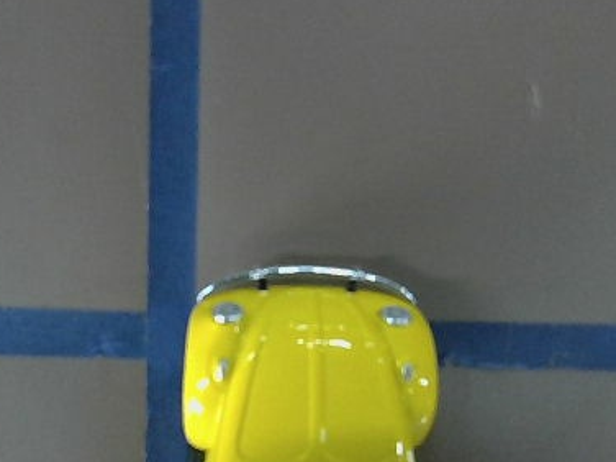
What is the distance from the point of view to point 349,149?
16.1 cm

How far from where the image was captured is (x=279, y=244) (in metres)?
0.159

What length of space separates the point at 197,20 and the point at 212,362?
7.1cm

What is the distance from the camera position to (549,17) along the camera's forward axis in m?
0.166

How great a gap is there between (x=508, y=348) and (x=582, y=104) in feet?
0.175

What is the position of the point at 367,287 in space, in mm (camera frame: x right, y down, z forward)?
(12, 12, 158)

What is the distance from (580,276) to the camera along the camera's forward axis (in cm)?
16.7

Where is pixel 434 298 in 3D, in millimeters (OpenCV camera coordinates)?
(27, 14, 163)

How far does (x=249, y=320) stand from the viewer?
0.442 feet

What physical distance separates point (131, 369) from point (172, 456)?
2.1cm

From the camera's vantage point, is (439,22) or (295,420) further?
(439,22)

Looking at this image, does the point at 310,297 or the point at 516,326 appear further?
the point at 516,326

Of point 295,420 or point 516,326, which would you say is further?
point 516,326

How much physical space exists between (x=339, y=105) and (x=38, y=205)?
65 mm

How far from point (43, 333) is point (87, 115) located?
46 millimetres

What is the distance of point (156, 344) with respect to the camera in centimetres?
15.5

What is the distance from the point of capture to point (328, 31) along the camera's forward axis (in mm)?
160

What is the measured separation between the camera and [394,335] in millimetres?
137

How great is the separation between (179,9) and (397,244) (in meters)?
0.066

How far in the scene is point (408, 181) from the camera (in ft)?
0.532

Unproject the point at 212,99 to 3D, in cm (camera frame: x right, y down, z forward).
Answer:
(-2.0, -2.7, 15.7)
